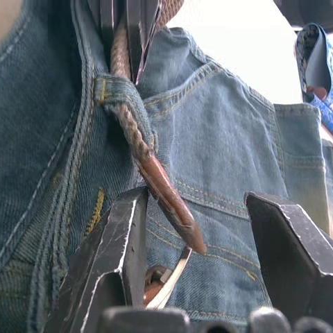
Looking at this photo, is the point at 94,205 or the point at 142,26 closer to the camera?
the point at 94,205

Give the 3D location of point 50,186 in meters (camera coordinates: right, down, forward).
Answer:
(-0.044, 0.008, 0.107)

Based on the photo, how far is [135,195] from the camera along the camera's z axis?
0.086 m

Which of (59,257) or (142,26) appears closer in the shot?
(59,257)

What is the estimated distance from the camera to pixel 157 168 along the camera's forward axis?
0.283ft

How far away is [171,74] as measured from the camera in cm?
19.9

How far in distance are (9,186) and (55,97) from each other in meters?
0.042

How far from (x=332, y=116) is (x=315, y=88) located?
5.5 centimetres

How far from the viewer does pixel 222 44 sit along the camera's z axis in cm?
29.6

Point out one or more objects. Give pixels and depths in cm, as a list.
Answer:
- buckle [167,278]: 10.1 cm

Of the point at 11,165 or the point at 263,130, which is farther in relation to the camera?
the point at 263,130

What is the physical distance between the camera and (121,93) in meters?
0.099

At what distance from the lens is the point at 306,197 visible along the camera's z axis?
284 mm

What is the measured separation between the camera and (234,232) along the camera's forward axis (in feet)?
0.636

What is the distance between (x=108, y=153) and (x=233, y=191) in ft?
0.430

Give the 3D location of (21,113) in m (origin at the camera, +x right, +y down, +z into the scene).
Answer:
(-0.055, -0.020, 0.106)

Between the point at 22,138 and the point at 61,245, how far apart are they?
0.142 ft

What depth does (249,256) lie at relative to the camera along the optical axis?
0.194 meters
